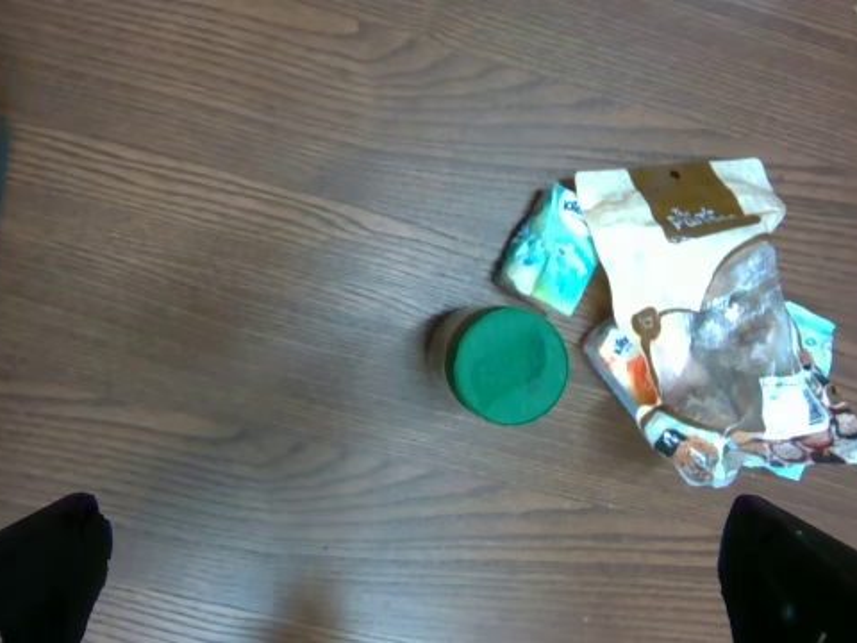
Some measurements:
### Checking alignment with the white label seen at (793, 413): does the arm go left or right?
right

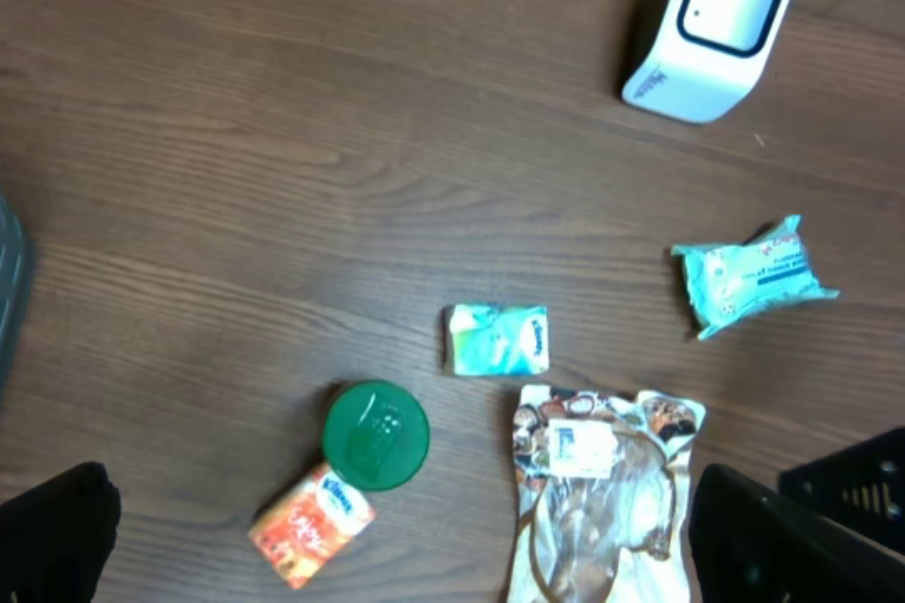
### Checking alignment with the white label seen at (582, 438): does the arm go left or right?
right

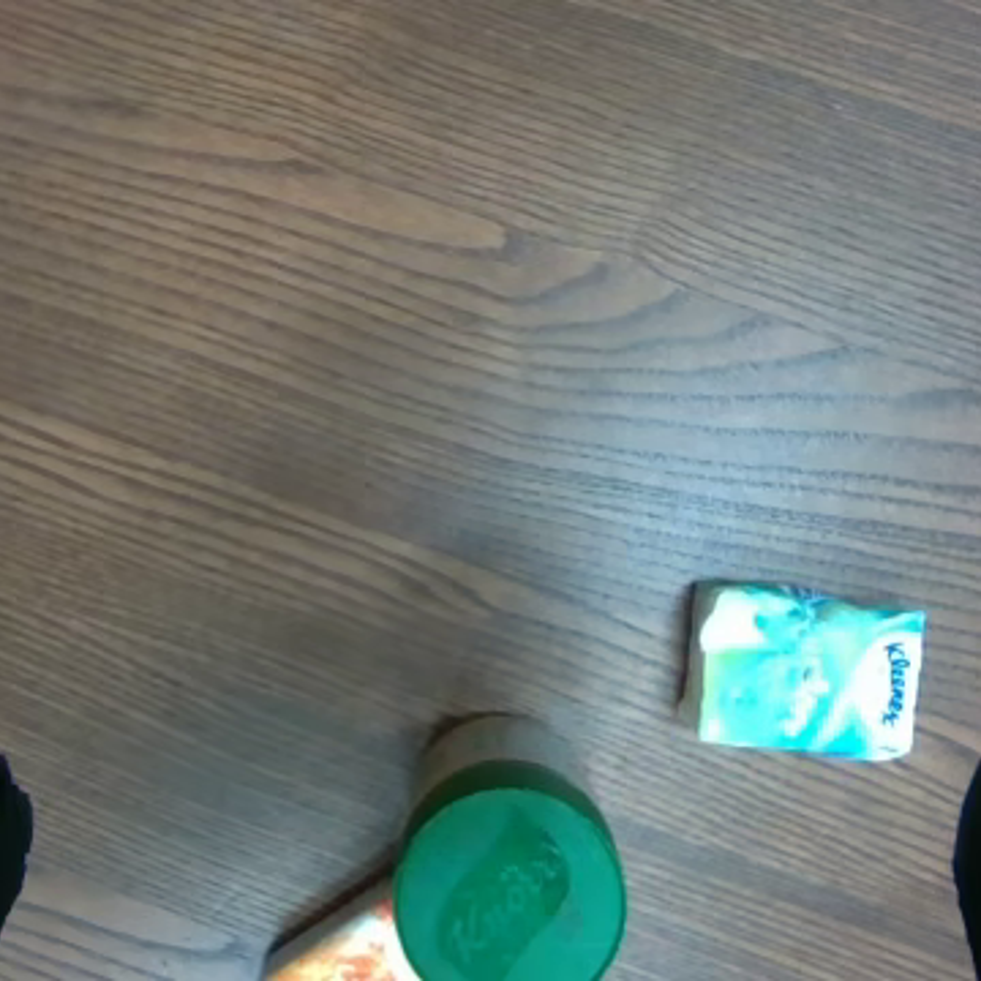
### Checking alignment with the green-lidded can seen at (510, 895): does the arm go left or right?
right

